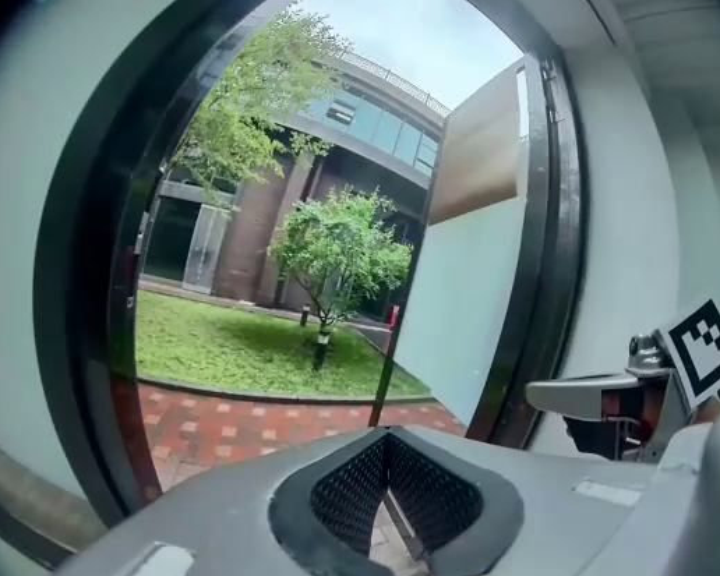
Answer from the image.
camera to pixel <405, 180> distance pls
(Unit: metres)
around 6.973 metres
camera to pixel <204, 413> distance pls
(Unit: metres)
around 1.227 metres
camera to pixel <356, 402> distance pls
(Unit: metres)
around 1.915 metres
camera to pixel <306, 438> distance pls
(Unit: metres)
around 1.286 metres
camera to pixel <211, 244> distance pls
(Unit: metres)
around 5.563 metres
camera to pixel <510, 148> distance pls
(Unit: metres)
around 0.617 metres
